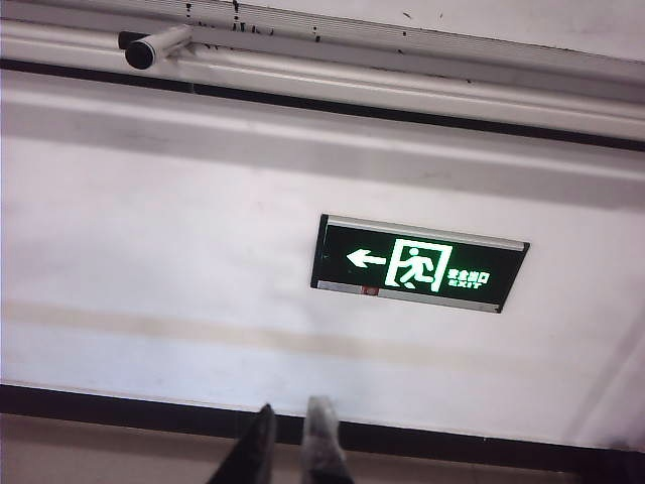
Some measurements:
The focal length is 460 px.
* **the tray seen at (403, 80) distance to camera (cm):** 36.7
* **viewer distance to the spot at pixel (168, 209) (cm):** 63.2
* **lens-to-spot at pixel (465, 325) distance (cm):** 83.4
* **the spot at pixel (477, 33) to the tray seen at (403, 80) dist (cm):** 6.7
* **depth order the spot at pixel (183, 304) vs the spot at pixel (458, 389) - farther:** spot at pixel (458, 389)
